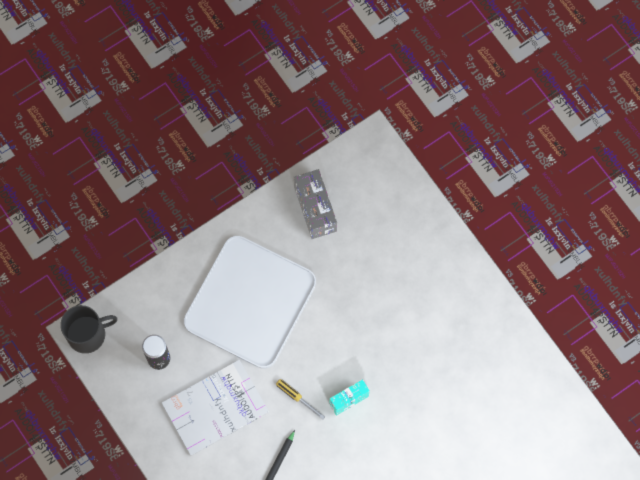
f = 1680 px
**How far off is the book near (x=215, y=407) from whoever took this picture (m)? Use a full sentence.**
The camera is separated from the book near (x=215, y=407) by 3.78 m.

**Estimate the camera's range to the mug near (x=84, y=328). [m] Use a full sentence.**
The mug near (x=84, y=328) appears at a camera distance of 3.83 m.

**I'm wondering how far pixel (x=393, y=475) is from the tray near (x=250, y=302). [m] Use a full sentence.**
The estimated distance from pixel (x=393, y=475) to the tray near (x=250, y=302) is 0.51 m.

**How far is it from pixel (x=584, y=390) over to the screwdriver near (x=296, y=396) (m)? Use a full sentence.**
The Euclidean distance from pixel (x=584, y=390) to the screwdriver near (x=296, y=396) measures 0.65 m.

